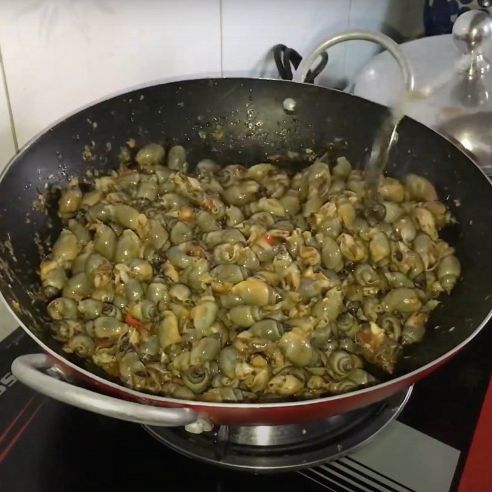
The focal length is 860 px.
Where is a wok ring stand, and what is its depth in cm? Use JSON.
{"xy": [285, 440], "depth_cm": 66.1}
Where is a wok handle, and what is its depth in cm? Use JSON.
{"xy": [95, 400], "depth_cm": 53.9}
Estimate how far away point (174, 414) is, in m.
0.550
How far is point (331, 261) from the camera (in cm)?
73.0
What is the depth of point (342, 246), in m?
0.737
